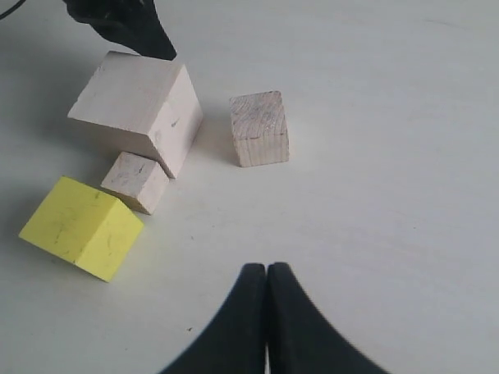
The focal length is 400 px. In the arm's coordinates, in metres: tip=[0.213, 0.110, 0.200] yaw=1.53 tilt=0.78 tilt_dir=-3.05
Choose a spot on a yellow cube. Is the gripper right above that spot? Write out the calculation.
Yellow cube: at (83, 225)
Where the gripper would land: (292, 335)
Error right in the image ≈ -0.163 m
Error up in the image ≈ 0.080 m
Image right, in the arm's axes = (cos(yaw), sin(yaw)) = (cos(1.53), sin(1.53)) = (0.041, 0.999)
Image up, in the arm's axes = (-sin(yaw), cos(yaw)) = (-0.999, 0.041)
Move = error right × image right + error up × image up = -0.163 × (0.041, 0.999) + 0.080 × (-0.999, 0.041) = (-0.087, -0.160) m
Target = tip + move = (0.213, 0.110) + (-0.087, -0.160) = (0.126, -0.050) m
Length of the move = √((-0.087)² + (-0.160)²) = 0.182 m
Lined up (within 0.02 m)? 0.182 ≥ 0.02, so no
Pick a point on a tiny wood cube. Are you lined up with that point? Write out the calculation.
Tiny wood cube: at (259, 130)
Where the gripper would land: (292, 335)
Error right in the image ≈ -0.024 m
Error up in the image ≈ 0.168 m
Image right, in the arm's axes = (cos(yaw), sin(yaw)) = (cos(1.53), sin(1.53)) = (0.041, 0.999)
Image up, in the arm's axes = (-sin(yaw), cos(yaw)) = (-0.999, 0.041)
Move = error right × image right + error up × image up = -0.024 × (0.041, 0.999) + 0.168 × (-0.999, 0.041) = (-0.169, -0.017) m
Target = tip + move = (0.213, 0.110) + (-0.169, -0.017) = (0.044, 0.093) m
Length of the move = √((-0.169)² + (-0.017)²) = 0.170 m
Lined up (within 0.02 m)? 0.170 ≥ 0.02, so no
